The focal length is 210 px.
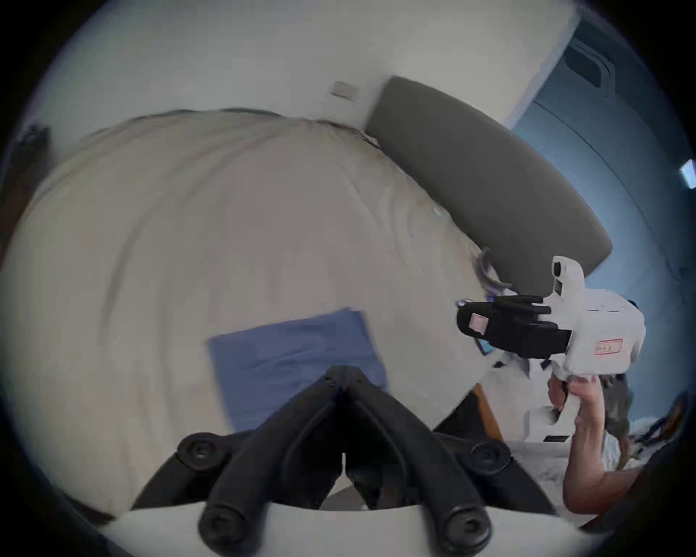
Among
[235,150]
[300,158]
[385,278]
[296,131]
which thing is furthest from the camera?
[296,131]

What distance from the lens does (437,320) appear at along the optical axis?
442 mm

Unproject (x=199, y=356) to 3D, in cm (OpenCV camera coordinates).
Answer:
(-20.5, 10.6, 22.3)

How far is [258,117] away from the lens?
2.692ft

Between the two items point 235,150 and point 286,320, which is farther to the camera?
point 235,150

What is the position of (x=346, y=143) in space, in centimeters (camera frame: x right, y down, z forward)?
(-1.0, -73.6, 96.3)

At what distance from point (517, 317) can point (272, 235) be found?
1.408 ft

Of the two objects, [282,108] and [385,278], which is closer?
[385,278]

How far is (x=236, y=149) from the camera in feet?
1.783

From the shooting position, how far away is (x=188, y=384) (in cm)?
19.5

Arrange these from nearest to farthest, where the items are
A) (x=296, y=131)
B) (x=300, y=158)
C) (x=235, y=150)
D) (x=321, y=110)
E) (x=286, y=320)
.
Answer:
1. (x=286, y=320)
2. (x=235, y=150)
3. (x=300, y=158)
4. (x=296, y=131)
5. (x=321, y=110)

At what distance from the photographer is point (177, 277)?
0.265 m

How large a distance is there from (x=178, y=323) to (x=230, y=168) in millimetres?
464

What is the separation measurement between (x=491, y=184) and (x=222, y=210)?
0.947m

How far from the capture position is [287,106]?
90.4cm

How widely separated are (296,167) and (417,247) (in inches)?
18.27

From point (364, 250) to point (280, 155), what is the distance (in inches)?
18.97

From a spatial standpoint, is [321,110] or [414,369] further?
[321,110]

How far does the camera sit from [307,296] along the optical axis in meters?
0.351

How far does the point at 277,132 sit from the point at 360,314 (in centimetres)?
90.0

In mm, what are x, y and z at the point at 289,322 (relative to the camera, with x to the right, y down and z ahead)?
(-90, 68, 307)

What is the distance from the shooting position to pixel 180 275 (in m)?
0.270

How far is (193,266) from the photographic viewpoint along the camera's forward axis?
288 mm
